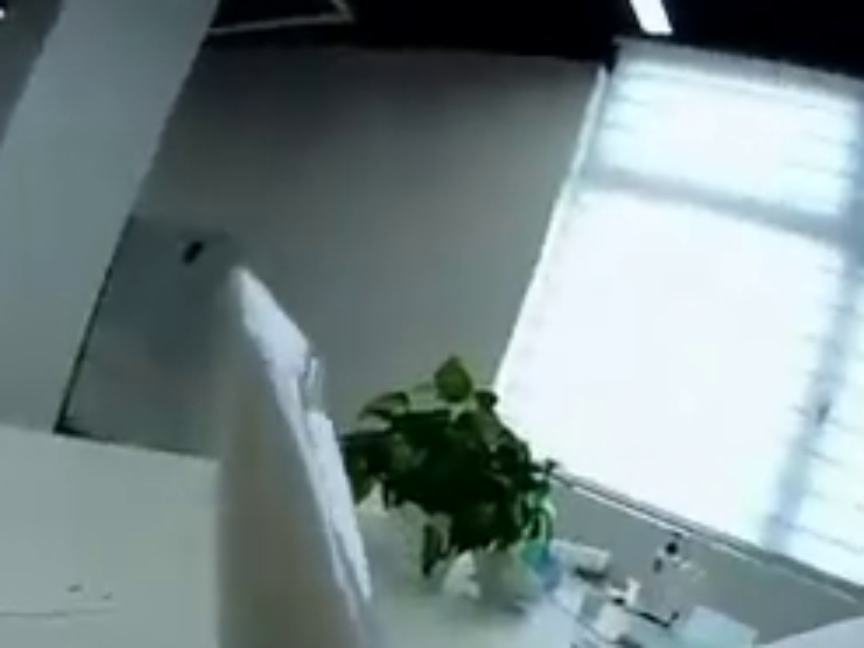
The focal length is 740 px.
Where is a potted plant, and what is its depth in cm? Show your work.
Position in the image: (428, 450)
Opposite edges: (414, 528), (522, 439)
Span in pixels = √((522 − 414)² + (528 − 439)²) = 140 px
Real span ≈ 23.2 cm
Distance = focal length × real span / span in pixels = 740 × 23.2 / 140 = 122.6 cm
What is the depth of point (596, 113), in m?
2.794
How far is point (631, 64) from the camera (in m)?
2.759
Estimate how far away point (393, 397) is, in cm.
139.2
